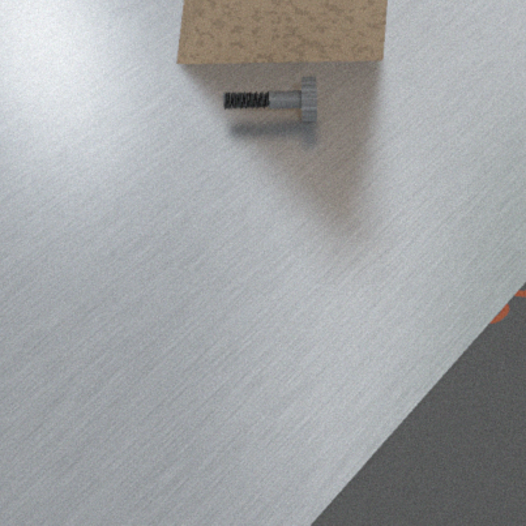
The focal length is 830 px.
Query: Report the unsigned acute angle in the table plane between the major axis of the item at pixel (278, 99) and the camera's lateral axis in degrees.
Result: 1 degree
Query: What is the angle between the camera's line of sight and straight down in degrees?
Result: 33 degrees
